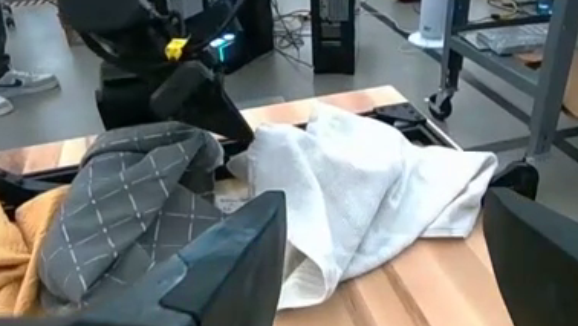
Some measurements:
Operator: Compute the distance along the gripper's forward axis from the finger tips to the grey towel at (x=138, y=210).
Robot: The axial distance from the jaws to the grey towel is 311 mm.
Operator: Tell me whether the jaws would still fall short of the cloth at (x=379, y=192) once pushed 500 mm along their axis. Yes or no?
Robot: no
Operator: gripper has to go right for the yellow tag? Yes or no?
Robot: no
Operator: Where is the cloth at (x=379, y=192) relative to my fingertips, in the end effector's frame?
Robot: The TCP reaches the cloth at (x=379, y=192) after a tool-frame translation of 31 mm to the right, 189 mm down and 371 mm forward.
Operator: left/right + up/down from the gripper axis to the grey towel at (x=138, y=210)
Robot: The sideways and vertical offset from the gripper's axis to the grey towel at (x=138, y=210) is 200 mm to the left and 177 mm down.
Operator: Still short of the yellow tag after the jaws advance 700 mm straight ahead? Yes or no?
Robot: no
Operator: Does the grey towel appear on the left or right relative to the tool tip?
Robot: The grey towel lies to the gripper's left.
